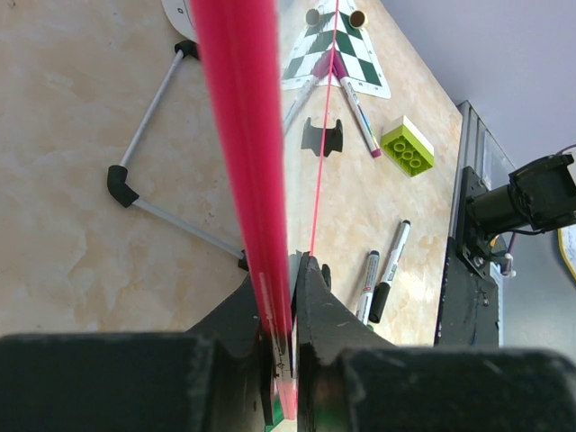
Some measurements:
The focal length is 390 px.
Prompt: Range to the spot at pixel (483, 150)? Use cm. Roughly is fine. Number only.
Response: 73

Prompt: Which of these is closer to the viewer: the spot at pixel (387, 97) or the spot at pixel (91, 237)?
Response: spot at pixel (91, 237)

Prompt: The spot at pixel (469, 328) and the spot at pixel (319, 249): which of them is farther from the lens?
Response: spot at pixel (469, 328)

